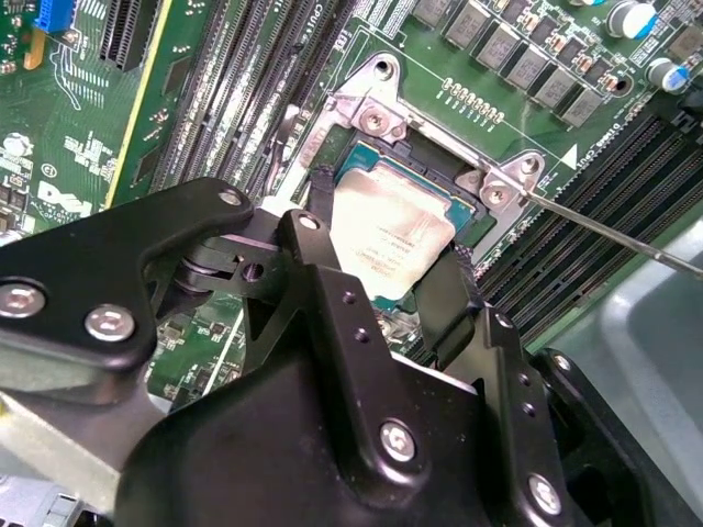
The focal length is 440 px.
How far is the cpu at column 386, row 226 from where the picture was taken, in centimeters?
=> 14.5
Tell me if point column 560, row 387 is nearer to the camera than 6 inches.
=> yes
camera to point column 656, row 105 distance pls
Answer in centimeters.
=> 12.4
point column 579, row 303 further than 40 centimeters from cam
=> no
